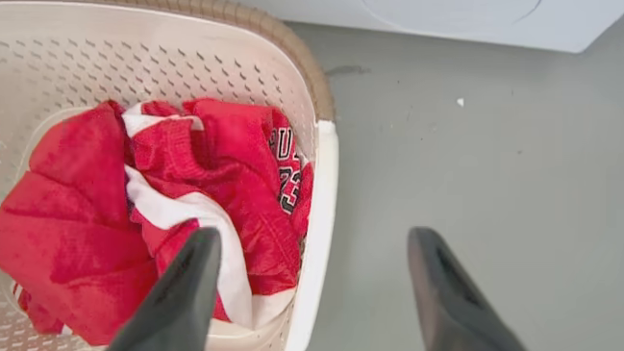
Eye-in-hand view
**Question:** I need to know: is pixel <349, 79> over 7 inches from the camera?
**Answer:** yes

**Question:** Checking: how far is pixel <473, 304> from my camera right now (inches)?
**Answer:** 3.4

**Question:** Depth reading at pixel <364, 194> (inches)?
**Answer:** 15.4

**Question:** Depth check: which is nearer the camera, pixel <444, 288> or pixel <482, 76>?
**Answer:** pixel <444, 288>

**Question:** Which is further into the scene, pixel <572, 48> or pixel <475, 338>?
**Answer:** pixel <572, 48>

